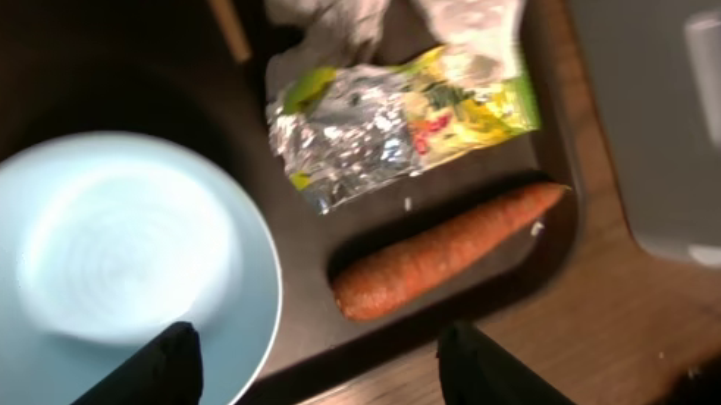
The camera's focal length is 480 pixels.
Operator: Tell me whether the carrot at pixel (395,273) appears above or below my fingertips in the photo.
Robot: In the photo, the carrot at pixel (395,273) is above the fingertips.
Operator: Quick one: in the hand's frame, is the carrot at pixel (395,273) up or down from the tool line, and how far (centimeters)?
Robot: The gripper should go 6.1 centimeters down.
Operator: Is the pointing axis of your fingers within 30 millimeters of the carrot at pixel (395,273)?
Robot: no
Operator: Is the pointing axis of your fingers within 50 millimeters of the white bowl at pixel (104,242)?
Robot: no
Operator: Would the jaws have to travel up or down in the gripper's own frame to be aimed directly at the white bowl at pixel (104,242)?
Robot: Shift down.
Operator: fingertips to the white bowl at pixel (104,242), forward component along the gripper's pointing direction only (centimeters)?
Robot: Around 10.4 centimeters forward.
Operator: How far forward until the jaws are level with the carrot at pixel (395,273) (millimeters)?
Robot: About 103 millimeters along the axis.
